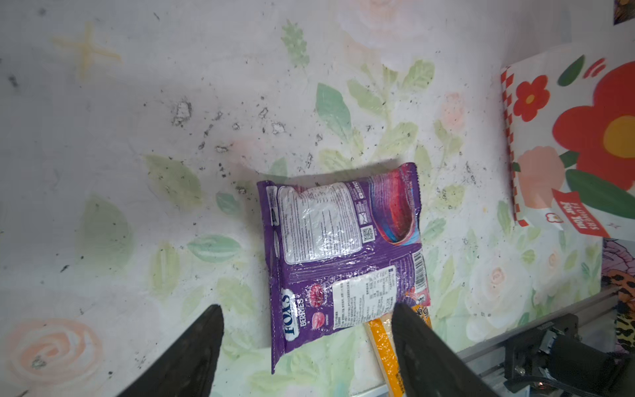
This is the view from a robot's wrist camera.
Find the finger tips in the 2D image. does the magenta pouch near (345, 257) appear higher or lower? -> Higher.
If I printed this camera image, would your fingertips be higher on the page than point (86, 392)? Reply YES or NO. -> YES.
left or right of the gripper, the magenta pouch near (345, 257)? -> Right.
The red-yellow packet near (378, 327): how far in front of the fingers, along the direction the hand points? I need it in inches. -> 3 inches.
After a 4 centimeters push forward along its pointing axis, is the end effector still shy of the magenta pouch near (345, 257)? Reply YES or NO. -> YES.
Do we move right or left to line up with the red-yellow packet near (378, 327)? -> Right.
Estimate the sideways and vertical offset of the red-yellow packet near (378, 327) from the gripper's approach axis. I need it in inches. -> Right: 3 inches and down: 5 inches.
